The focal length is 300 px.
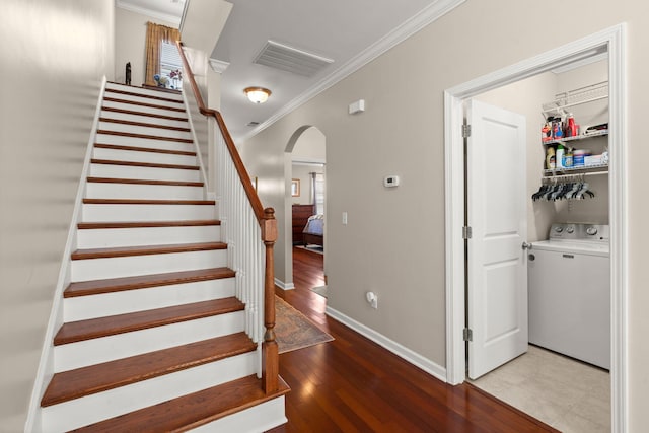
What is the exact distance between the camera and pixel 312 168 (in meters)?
10.4

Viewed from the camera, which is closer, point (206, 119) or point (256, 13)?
point (256, 13)

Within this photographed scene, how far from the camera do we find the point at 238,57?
2.95 m

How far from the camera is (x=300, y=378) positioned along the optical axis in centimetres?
225

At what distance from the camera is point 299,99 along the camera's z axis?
3996 millimetres

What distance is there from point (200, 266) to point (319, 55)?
220 centimetres

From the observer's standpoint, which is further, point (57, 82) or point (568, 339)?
point (568, 339)

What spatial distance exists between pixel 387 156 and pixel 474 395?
6.24 ft

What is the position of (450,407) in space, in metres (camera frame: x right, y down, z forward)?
(0.80, 1.21, 1.92)

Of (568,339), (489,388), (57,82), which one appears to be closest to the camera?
(57,82)

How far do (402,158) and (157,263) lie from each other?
206 cm

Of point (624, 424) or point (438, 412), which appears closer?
point (624, 424)

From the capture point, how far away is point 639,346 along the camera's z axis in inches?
53.7

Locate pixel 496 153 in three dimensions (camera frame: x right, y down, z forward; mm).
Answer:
(1337, -489, 2363)

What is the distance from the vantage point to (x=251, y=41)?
266 centimetres

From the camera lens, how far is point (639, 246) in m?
1.35

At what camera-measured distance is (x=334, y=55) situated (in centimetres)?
289

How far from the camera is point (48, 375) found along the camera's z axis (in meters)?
1.46

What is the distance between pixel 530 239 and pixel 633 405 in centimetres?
177

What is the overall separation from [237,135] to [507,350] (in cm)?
553

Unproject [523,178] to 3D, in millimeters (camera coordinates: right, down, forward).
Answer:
(1702, -320, 2594)

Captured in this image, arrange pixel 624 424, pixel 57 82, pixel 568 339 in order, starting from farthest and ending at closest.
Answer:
pixel 568 339, pixel 57 82, pixel 624 424

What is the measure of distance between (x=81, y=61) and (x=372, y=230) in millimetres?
2817
